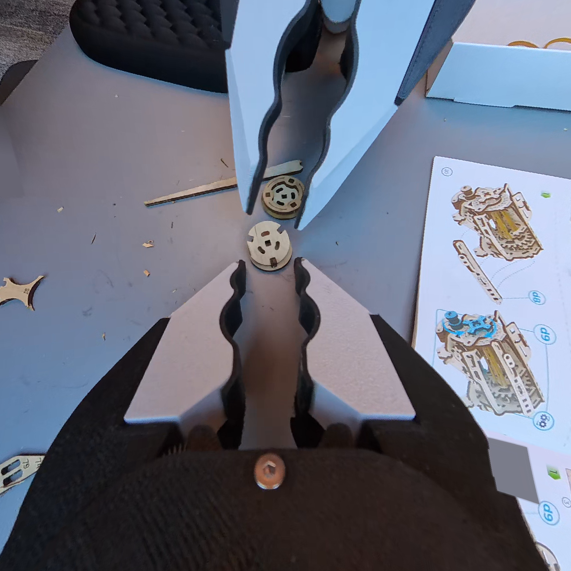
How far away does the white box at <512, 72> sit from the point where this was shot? ~0.168 m
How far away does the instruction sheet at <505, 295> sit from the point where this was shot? ~0.147 m
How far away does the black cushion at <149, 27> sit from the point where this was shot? ~0.191 m
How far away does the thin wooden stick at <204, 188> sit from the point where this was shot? ~0.169 m
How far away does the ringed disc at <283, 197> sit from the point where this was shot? ~0.167 m
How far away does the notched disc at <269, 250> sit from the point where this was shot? ~0.148 m
